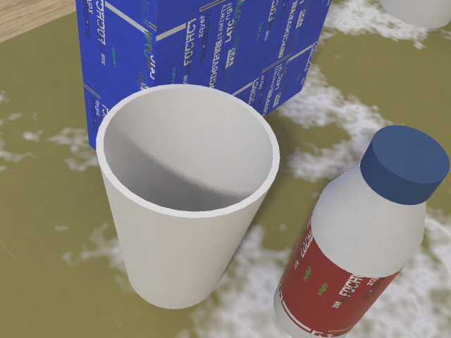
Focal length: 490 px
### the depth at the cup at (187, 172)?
Somewhere near 27.1 cm.

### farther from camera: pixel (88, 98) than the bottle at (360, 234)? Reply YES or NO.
YES

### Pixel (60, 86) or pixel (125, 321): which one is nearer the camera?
That's pixel (125, 321).

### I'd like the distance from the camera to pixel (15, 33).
Around 140.0 cm.

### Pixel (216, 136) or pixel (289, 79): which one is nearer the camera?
That would be pixel (216, 136).

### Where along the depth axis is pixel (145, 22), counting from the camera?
Somewhere near 22.6 cm.

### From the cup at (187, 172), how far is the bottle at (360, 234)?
Best guess: 11.0 cm.

